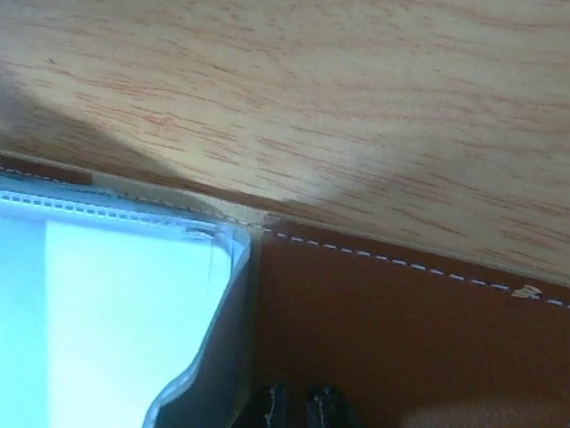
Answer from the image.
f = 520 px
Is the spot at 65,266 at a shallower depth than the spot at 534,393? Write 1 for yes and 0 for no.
0
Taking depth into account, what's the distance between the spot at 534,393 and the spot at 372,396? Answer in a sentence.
It comes to 26 millimeters.
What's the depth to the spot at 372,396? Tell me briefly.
About 89 millimeters from the camera.
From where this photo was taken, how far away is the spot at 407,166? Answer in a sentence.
Its depth is about 81 millimeters.
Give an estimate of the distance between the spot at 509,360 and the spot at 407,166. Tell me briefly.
roughly 34 millimeters
